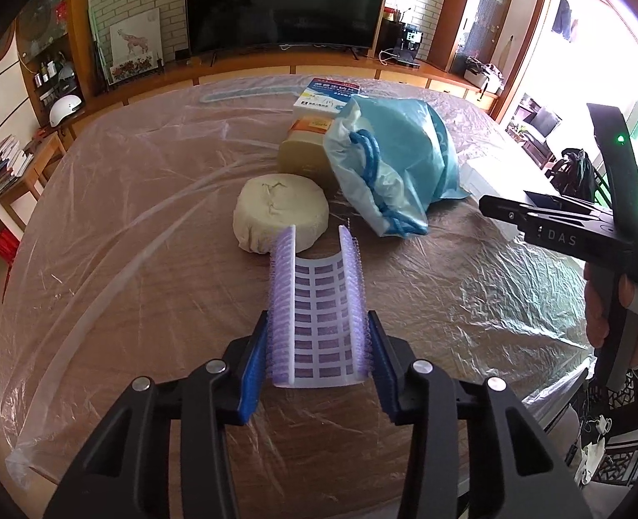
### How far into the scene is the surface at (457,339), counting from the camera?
About 5.2 in.

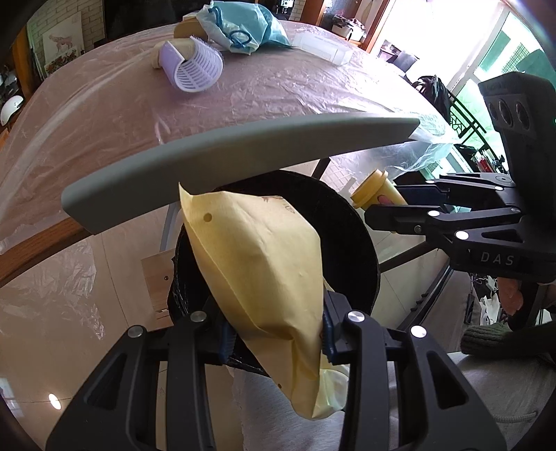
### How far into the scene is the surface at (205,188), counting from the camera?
About 4.6 in.

